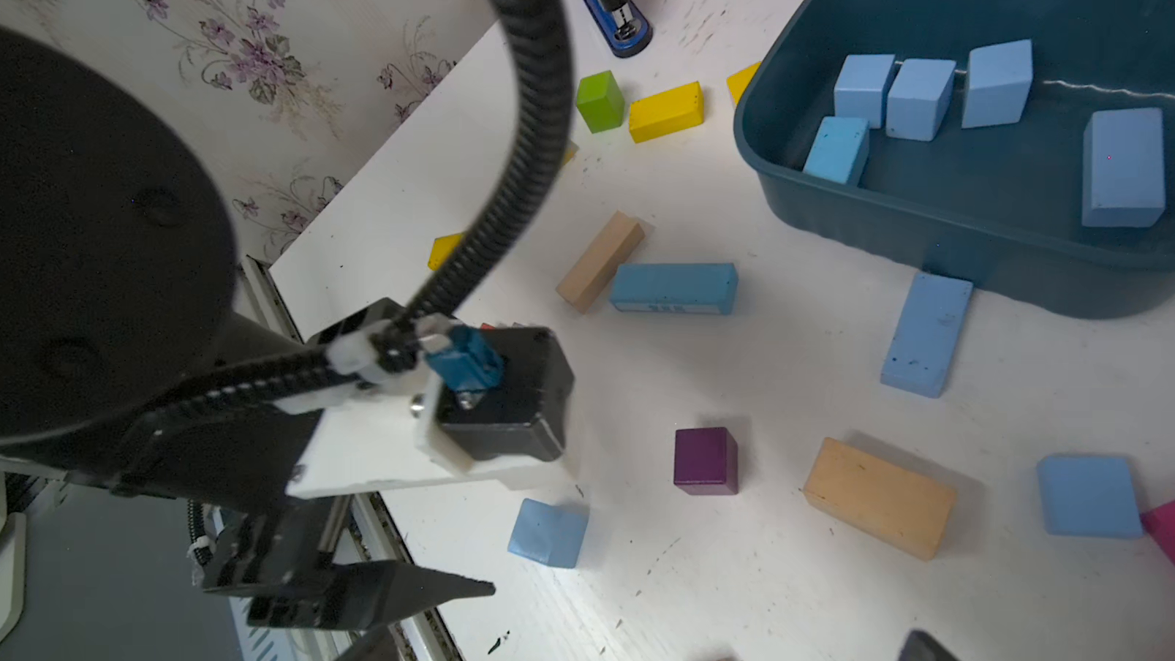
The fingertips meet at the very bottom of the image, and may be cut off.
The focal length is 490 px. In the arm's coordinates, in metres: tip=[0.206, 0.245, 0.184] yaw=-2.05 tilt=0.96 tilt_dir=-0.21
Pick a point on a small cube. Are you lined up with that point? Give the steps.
Small cube: at (547, 538)
Spot straight below the gripper: (777, 646)
Gap right in the image ≈ -0.119 m
Gap up in the image ≈ 0.050 m
Image right, in the arm's axes = (cos(yaw), sin(yaw)) = (cos(-2.05), sin(-2.05)) = (-0.461, -0.887)
Image up, in the arm's axes = (-sin(yaw), cos(yaw)) = (0.887, -0.461)
Move = gap right × image right + gap up × image up = -0.119 × (-0.461, -0.887) + 0.050 × (0.887, -0.461) = (0.099, 0.083) m
Target = tip + move = (0.206, 0.245) + (0.099, 0.083) = (0.305, 0.328) m
Distance to move = √(0.099² + 0.083²) = 0.129 m
Lined up (within 0.02 m)? 0.129 ≥ 0.02, so no
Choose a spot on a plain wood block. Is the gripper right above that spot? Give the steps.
Plain wood block: at (869, 493)
Spot straight below the gripper: (777, 646)
Gap right in the image ≈ 0.052 m
Gap up in the image ≈ 0.061 m
Image right, in the arm's axes = (cos(yaw), sin(yaw)) = (cos(-2.05), sin(-2.05)) = (-0.461, -0.887)
Image up, in the arm's axes = (-sin(yaw), cos(yaw)) = (0.887, -0.461)
Move = gap right × image right + gap up × image up = 0.052 × (-0.461, -0.887) + 0.061 × (0.887, -0.461) = (0.030, -0.074) m
Target = tip + move = (0.206, 0.245) + (0.030, -0.074) = (0.236, 0.171) m
Distance to move = √(0.030² + (-0.074)²) = 0.080 m
Lined up (within 0.02 m)? 0.080 ≥ 0.02, so no
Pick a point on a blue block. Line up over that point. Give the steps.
Blue block: at (937, 303)
Spot straight below the gripper: (777, 646)
Gap right in the image ≈ 0.102 m
Gap up in the image ≈ 0.155 m
Image right, in the arm's axes = (cos(yaw), sin(yaw)) = (cos(-2.05), sin(-2.05)) = (-0.461, -0.887)
Image up, in the arm's axes = (-sin(yaw), cos(yaw)) = (0.887, -0.461)
Move = gap right × image right + gap up × image up = 0.102 × (-0.461, -0.887) + 0.155 × (0.887, -0.461) = (0.090, -0.162) m
Target = tip + move = (0.206, 0.245) + (0.090, -0.162) = (0.296, 0.083) m
Distance to move = √(0.090² + (-0.162)²) = 0.185 m
Lined up already (within 0.02 m)? 0.185 ≥ 0.02, so no
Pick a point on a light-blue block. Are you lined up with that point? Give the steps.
Light-blue block: at (1122, 172)
Spot straight below the gripper: (777, 646)
Gap right in the image ≈ 0.198 m
Gap up in the image ≈ 0.207 m
Image right, in the arm's axes = (cos(yaw), sin(yaw)) = (cos(-2.05), sin(-2.05)) = (-0.461, -0.887)
Image up, in the arm's axes = (-sin(yaw), cos(yaw)) = (0.887, -0.461)
Move = gap right × image right + gap up × image up = 0.198 × (-0.461, -0.887) + 0.207 × (0.887, -0.461) = (0.092, -0.271) m
Target = tip + move = (0.206, 0.245) + (0.092, -0.271) = (0.298, -0.026) m
Distance to move = √(0.092² + (-0.271)²) = 0.286 m
Lined up (within 0.02 m)? 0.286 ≥ 0.02, so no
